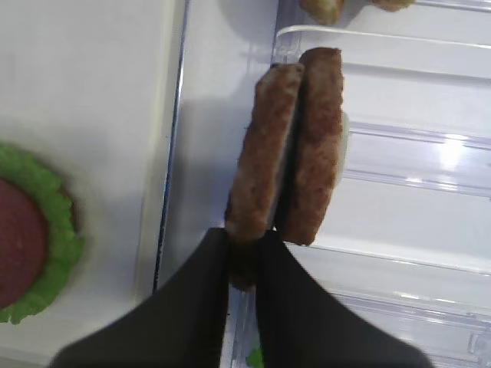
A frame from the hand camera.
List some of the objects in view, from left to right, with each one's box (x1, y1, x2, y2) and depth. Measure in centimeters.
1. green lettuce leaf: [0, 145, 84, 324], 22.8 cm
2. red meat slice: [0, 179, 48, 308], 22.4 cm
3. white tray: [0, 0, 183, 364], 23.8 cm
4. clear plastic container: [273, 0, 491, 367], 23.6 cm

